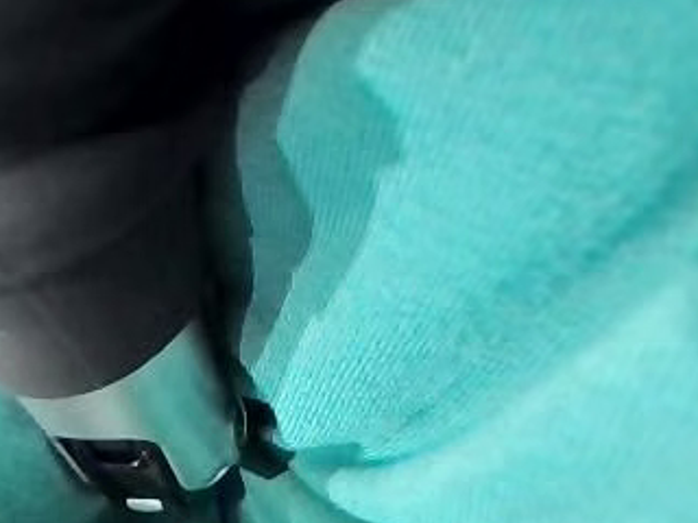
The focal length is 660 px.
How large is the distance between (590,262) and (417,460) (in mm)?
29

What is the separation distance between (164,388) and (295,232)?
23 millimetres

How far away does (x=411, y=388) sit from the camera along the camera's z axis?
0.235 feet

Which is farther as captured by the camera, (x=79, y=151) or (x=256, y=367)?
(x=256, y=367)

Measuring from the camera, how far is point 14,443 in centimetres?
7.8

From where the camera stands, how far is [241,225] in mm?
68

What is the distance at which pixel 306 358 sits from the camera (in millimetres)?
72

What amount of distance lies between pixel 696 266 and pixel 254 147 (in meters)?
0.038

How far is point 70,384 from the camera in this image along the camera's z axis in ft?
0.216

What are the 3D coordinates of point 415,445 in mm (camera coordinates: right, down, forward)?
(7, 20, 76)

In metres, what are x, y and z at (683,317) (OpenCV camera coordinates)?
(0.026, 0.004, 0.060)

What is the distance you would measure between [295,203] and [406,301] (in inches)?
0.56

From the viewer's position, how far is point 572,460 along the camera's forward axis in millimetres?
68

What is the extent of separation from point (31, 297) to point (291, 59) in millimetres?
32

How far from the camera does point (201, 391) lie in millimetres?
77

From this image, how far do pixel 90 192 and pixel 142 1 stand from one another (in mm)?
16

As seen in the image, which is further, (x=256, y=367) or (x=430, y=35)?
(x=256, y=367)

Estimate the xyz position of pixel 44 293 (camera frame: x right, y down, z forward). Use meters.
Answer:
(-0.028, 0.003, 0.058)

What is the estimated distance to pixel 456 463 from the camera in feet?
0.241

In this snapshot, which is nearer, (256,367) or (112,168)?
(112,168)

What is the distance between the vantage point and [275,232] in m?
0.067
